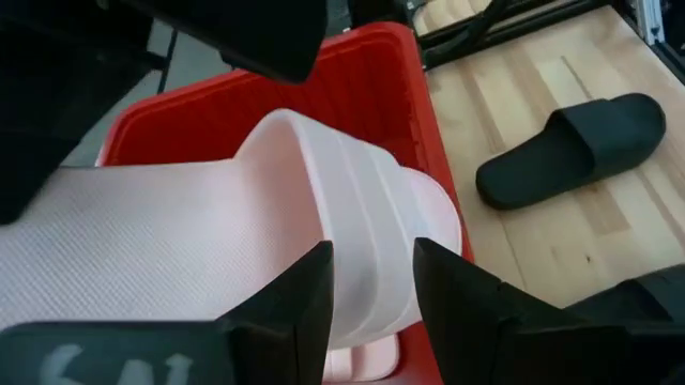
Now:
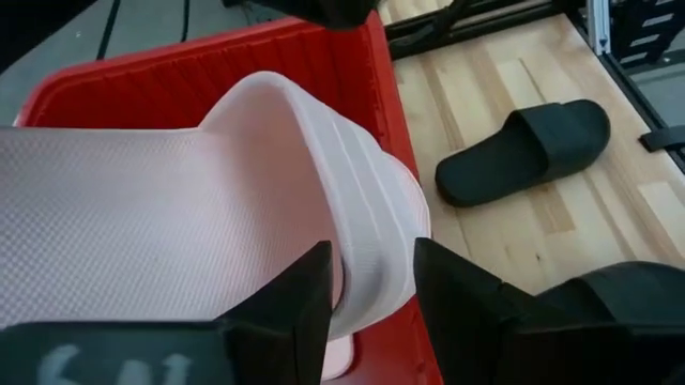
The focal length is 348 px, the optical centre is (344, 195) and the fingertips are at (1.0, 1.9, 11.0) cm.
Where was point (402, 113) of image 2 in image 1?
[436, 123]
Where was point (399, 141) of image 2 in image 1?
[432, 150]
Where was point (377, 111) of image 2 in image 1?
[411, 122]
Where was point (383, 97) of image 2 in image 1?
[416, 109]
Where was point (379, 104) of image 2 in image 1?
[413, 115]
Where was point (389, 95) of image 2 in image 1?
[421, 106]
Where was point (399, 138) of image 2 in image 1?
[432, 147]
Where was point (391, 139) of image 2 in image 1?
[425, 148]
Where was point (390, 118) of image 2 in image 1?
[423, 128]
